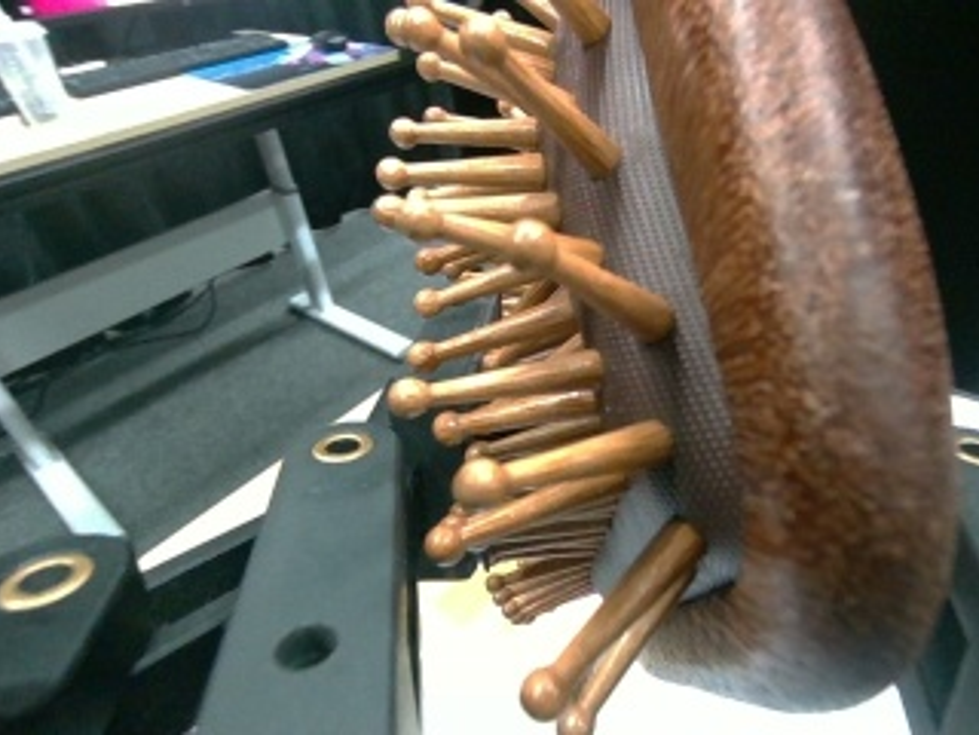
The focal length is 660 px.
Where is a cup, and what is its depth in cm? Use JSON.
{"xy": [13, 41], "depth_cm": 92.7}
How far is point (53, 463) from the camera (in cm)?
141.9
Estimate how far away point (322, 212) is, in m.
2.212
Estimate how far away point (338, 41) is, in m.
1.411
